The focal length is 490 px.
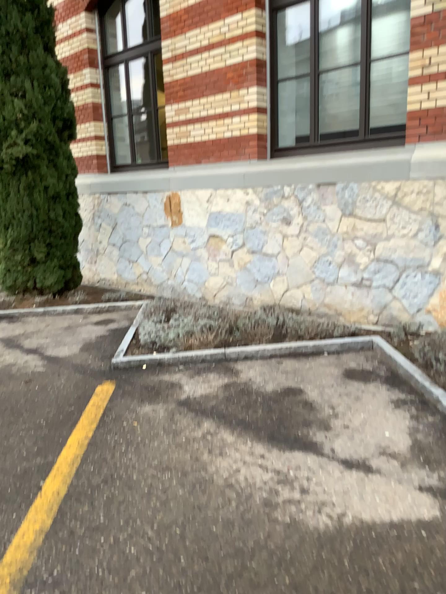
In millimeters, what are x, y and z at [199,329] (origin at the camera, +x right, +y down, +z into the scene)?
(-212, 373, 4691)

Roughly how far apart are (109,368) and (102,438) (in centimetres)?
128

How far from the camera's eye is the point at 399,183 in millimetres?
4434

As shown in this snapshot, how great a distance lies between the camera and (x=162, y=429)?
3.12 metres

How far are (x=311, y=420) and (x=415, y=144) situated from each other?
272cm

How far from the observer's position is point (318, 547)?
6.63 feet

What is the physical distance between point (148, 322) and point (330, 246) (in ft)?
6.48

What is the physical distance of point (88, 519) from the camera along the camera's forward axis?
90.7 inches

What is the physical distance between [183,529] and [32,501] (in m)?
0.80

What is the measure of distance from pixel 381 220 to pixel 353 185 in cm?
45

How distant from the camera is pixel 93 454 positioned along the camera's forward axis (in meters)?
2.90

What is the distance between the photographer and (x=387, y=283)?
4.66m

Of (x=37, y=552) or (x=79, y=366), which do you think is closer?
(x=37, y=552)

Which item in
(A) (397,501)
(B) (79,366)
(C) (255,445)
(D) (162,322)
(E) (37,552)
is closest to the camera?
(E) (37,552)

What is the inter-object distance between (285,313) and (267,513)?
2.69 meters

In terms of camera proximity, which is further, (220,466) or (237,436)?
(237,436)

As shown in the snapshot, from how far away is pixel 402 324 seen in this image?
182 inches

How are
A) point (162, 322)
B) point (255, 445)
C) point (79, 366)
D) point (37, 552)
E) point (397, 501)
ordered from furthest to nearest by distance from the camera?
point (162, 322)
point (79, 366)
point (255, 445)
point (397, 501)
point (37, 552)

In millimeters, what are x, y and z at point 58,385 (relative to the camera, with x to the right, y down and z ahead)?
(-1346, 779, 4039)

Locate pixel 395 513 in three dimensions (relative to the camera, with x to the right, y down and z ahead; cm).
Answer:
(78, 100, 220)

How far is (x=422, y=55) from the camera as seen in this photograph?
422cm

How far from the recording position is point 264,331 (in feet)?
15.3

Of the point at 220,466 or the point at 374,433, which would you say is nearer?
the point at 220,466
